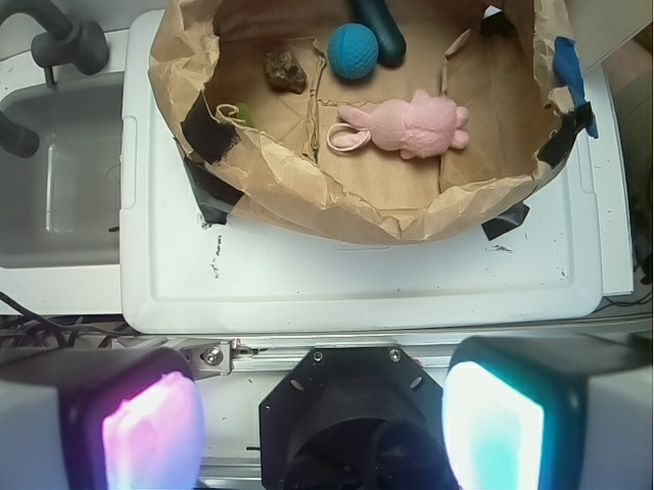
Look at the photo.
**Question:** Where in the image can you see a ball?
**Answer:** (x=352, y=51)

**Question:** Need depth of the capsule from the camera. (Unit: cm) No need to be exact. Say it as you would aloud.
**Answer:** twenty-seven centimetres

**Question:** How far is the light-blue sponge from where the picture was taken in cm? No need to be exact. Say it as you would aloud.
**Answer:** not in view

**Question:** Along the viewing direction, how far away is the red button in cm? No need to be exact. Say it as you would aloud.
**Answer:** no red button in this image

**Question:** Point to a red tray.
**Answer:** can't see any red tray

